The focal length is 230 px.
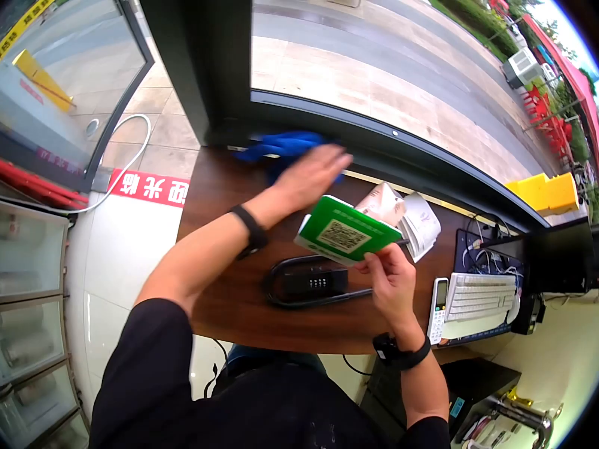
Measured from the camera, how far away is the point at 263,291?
42.3 cm

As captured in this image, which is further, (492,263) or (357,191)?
(492,263)

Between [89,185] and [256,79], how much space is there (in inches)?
59.03

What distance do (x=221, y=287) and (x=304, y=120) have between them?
1.212 feet

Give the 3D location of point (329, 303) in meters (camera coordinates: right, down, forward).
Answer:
(0.061, 0.158, 0.443)

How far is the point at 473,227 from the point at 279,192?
0.599m

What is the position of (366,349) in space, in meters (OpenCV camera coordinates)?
(0.159, 0.288, 0.461)

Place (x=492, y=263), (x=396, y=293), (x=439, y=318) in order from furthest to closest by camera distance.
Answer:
(x=492, y=263) > (x=439, y=318) > (x=396, y=293)

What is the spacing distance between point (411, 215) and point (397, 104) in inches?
70.67

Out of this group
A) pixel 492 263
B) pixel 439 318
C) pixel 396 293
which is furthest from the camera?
pixel 492 263

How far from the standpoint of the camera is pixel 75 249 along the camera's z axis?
3.196ft

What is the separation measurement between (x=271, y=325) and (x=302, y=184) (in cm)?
27.5

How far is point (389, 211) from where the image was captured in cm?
43.0

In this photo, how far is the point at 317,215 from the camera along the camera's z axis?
0.301 metres

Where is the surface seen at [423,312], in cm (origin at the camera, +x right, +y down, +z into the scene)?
(32.0, 22.2, 49.4)

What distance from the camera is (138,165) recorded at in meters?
1.262

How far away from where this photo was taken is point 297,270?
1.413 ft

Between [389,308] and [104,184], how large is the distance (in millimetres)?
1670

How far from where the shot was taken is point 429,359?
0.289 metres

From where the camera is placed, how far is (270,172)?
1.578 ft

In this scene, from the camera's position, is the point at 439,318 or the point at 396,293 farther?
the point at 439,318

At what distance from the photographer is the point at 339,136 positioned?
1.470 feet

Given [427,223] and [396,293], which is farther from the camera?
[427,223]
